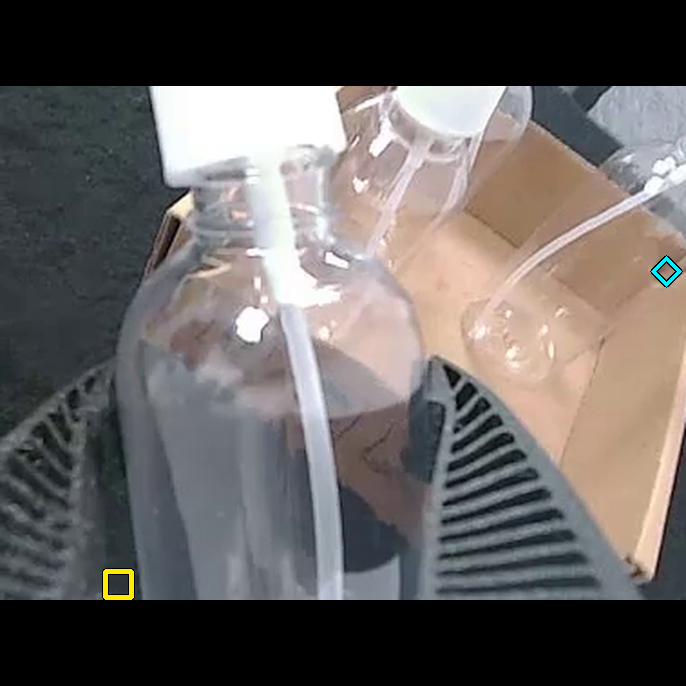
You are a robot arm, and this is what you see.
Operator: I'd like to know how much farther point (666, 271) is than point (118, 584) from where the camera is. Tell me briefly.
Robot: About 83 mm.
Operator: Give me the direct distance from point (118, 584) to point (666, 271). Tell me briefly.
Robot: Approximately 205 mm.
